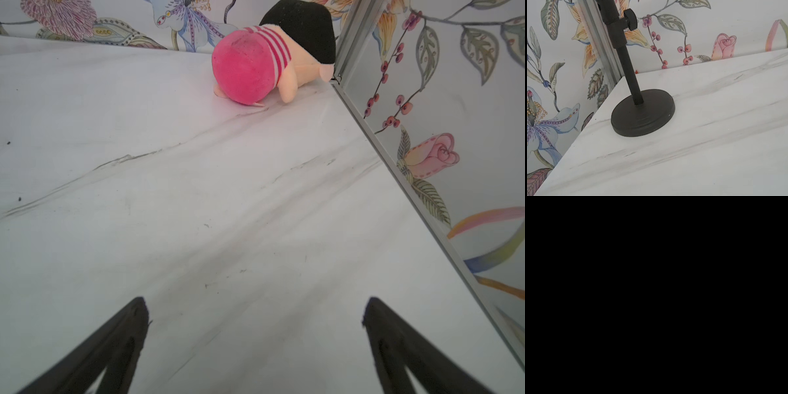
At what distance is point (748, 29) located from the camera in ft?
1.556

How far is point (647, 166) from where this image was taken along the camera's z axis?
26.8cm

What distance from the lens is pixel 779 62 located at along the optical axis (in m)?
0.394

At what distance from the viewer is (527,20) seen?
367mm

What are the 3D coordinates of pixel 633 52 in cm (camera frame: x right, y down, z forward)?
(-6.6, -11.0, 56.6)

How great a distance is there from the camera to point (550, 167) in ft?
1.230

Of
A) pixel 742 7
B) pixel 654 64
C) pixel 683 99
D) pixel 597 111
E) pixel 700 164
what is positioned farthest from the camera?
pixel 654 64

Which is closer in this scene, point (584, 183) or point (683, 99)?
point (584, 183)

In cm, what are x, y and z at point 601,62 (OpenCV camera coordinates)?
(-15.0, -8.5, 56.0)

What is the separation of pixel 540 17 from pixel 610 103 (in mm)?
199

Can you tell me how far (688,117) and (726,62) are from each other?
6.87 inches

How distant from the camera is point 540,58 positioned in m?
0.385

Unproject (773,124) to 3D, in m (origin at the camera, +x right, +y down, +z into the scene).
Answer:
(0.141, 0.032, 0.275)

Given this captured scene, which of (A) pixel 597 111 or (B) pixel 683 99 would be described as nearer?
(B) pixel 683 99

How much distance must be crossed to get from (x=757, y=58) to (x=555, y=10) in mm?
405

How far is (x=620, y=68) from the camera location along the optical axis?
23.04 inches

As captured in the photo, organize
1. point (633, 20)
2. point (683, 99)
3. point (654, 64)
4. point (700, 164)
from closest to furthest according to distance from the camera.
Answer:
1. point (700, 164)
2. point (633, 20)
3. point (683, 99)
4. point (654, 64)

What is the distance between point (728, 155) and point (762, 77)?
17.4cm

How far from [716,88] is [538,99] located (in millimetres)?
314

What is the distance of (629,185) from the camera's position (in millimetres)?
249

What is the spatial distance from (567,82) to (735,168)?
1.170ft

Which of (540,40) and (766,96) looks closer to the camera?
(766,96)

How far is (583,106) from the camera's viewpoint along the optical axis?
0.477 m
